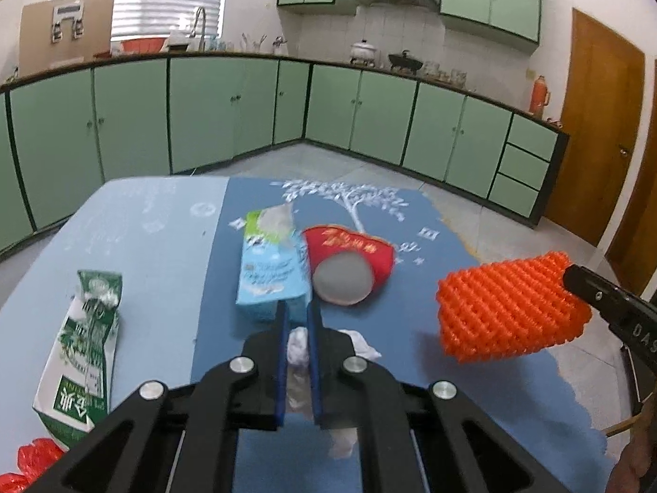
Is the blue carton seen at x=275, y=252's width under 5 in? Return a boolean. true
